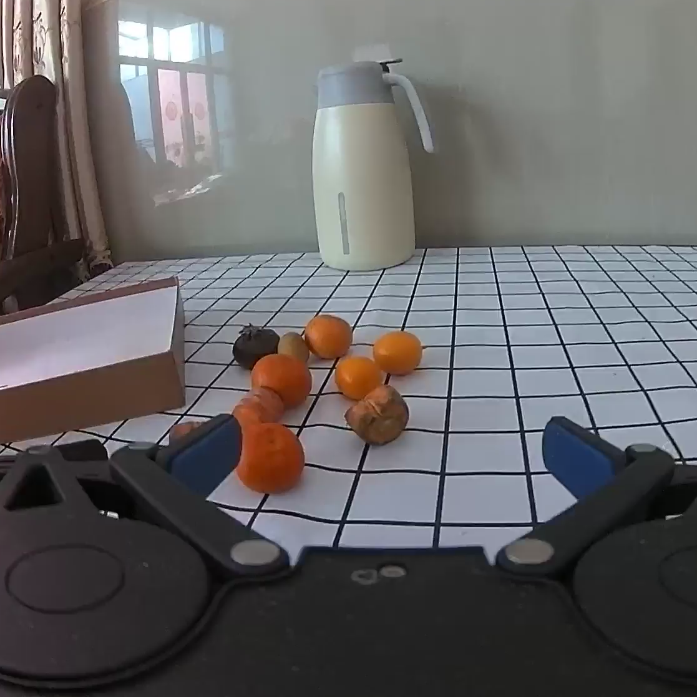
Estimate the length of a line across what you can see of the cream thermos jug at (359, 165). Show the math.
Physical size ≈ 12.6 cm
Endpoints: (312, 165), (409, 165)
Size in pixels = 409 - 312 = 97 px
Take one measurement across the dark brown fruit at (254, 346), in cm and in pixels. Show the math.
Physical size ≈ 3.8 cm
Endpoints: (243, 367), (266, 328)
Size in pixels = sqrt((266 - 243)^2 + (367 - 328)^2) = 45 px
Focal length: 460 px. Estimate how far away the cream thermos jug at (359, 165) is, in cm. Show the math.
Distance = focal length * physical size / size in pixels = 460 * 12.6 / 97 = 59.8 cm
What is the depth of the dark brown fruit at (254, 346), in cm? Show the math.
Distance = focal length * physical size / size in pixels = 460 * 3.8 / 45 = 38.8 cm
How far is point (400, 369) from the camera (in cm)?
34.5
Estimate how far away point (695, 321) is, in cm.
38.9
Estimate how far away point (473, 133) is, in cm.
65.0
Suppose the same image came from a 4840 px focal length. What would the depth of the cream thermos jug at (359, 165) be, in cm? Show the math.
Distance = focal length * physical size / size in pixels = 4840 * 12.6 / 97 = 628.7 cm
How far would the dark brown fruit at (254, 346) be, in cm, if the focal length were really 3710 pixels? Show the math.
Distance = focal length * physical size / size in pixels = 3710 * 3.8 / 45 = 313.3 cm
